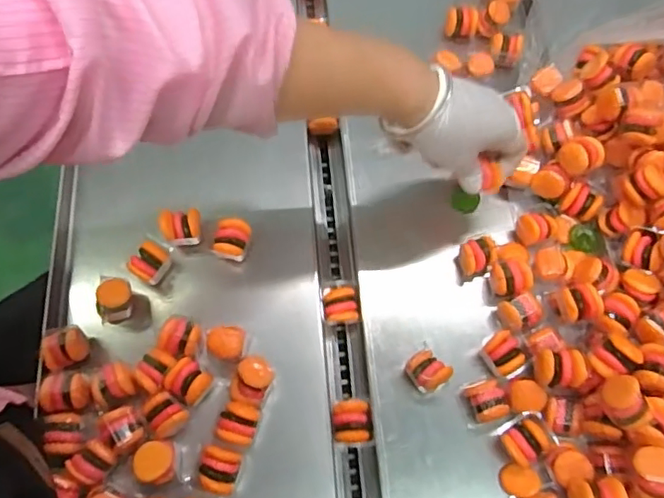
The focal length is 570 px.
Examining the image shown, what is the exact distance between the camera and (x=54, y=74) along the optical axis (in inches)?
11.07

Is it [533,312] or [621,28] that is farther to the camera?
[621,28]

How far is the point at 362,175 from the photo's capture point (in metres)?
0.55

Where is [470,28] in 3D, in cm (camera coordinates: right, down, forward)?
(15.1, -24.0, 62.1)

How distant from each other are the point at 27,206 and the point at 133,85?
1.24 m

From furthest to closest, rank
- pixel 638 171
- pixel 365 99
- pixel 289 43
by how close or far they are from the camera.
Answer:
pixel 638 171
pixel 365 99
pixel 289 43

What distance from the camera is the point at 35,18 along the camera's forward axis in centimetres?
27.4

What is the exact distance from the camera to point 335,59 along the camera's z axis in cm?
36.7

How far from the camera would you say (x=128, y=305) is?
482 mm

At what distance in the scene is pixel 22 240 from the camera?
4.547 feet

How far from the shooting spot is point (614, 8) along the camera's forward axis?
553mm

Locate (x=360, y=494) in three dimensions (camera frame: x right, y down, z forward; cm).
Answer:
(2.4, 20.9, 48.5)

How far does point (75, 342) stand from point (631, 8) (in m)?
0.59

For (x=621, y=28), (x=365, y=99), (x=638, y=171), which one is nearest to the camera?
(x=365, y=99)

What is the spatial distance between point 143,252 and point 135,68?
217mm

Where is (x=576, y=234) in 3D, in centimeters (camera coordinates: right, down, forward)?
(23.1, -1.4, 53.8)

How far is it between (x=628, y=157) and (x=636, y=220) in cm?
6.3

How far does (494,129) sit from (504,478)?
27.1 centimetres

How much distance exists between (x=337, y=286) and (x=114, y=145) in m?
0.24

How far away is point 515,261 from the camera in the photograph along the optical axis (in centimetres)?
49.8

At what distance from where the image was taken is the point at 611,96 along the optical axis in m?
0.50

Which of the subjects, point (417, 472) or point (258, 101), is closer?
point (258, 101)

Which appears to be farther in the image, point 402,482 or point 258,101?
point 402,482
